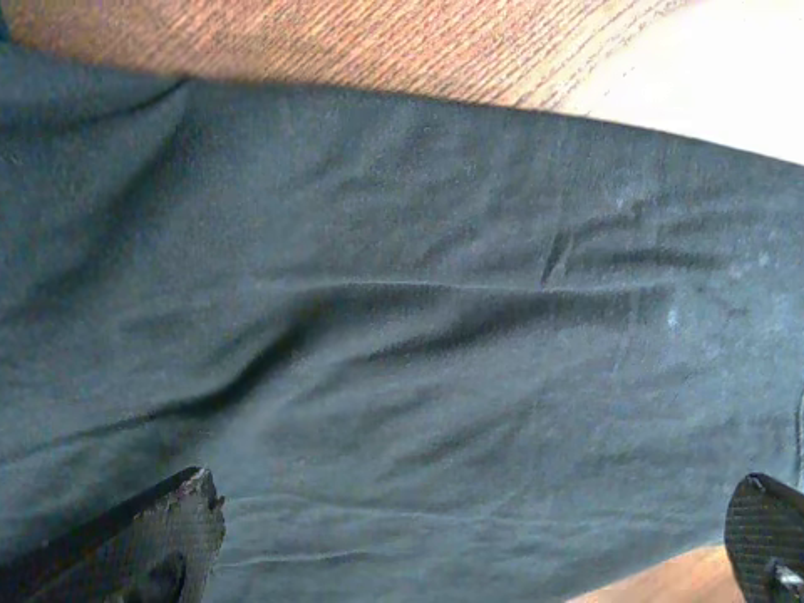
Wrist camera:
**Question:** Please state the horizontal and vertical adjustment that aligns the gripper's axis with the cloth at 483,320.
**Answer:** 0.3 cm to the right, then 2.7 cm down.

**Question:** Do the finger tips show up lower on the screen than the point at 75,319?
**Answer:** Yes.

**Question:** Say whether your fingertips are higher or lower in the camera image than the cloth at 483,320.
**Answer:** Lower.

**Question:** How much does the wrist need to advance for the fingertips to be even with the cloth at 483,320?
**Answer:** 12.3 cm.

